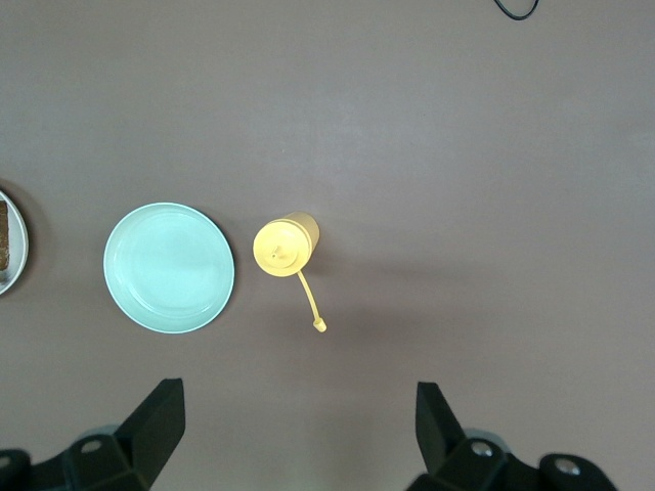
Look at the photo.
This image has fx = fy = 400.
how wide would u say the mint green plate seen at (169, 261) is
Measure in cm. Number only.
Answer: 19.5
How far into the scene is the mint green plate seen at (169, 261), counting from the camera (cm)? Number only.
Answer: 60.1
